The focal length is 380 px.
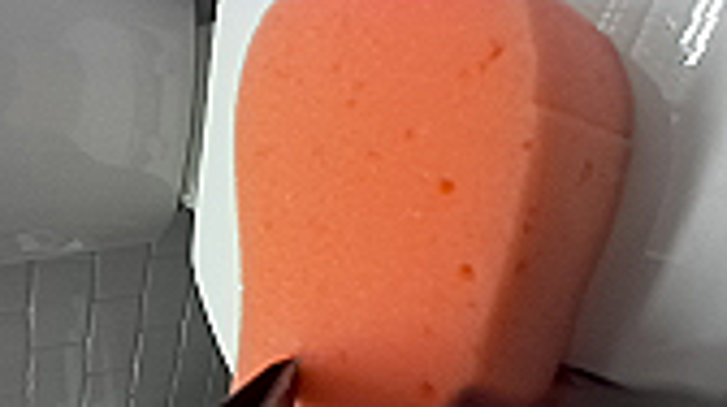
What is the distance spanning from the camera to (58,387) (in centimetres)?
63.2

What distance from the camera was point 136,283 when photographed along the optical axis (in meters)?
0.655

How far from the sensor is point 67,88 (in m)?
0.301

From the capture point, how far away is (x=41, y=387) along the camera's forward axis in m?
0.615

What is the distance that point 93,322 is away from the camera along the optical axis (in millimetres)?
632

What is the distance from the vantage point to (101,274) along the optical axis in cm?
61.5

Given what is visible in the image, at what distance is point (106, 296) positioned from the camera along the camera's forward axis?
0.630m

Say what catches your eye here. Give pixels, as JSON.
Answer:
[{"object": "sponge", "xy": [434, 197]}]
